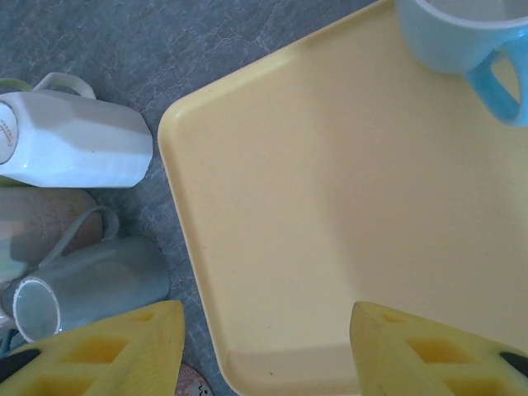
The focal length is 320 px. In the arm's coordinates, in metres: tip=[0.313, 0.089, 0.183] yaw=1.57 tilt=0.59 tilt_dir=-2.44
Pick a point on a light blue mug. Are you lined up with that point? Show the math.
Light blue mug: at (455, 36)
Spot straight below the gripper: (354, 237)
Gap right in the image ≈ 0.058 m
Gap up in the image ≈ 0.105 m
Image right, in the arm's axes = (cos(yaw), sin(yaw)) = (cos(1.57), sin(1.57)) = (0.001, 1.000)
Image up, in the arm's axes = (-sin(yaw), cos(yaw)) = (-1.000, 0.001)
Move = gap right × image right + gap up × image up = 0.058 × (0.001, 1.000) + 0.105 × (-1.000, 0.001) = (-0.105, 0.058) m
Goal = tip + move = (0.313, 0.089) + (-0.105, 0.058) = (0.208, 0.147) m
Length of the move = √((-0.105)² + 0.058²) = 0.120 m
Lined up (within 0.02 m)? 0.120 ≥ 0.02, so no
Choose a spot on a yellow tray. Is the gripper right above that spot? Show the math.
Yellow tray: at (341, 173)
Spot straight below the gripper: (354, 237)
Gap right in the image ≈ -0.009 m
Gap up in the image ≈ 0.049 m
Image right, in the arm's axes = (cos(yaw), sin(yaw)) = (cos(1.57), sin(1.57)) = (0.001, 1.000)
Image up, in the arm's axes = (-sin(yaw), cos(yaw)) = (-1.000, 0.001)
Move = gap right × image right + gap up × image up = -0.009 × (0.001, 1.000) + 0.049 × (-1.000, 0.001) = (-0.049, -0.009) m
Goal = tip + move = (0.313, 0.089) + (-0.049, -0.009) = (0.264, 0.080) m
Length of the move = √((-0.049)² + (-0.009)²) = 0.050 m
Lined up (within 0.02 m)? 0.050 ≥ 0.02, so no
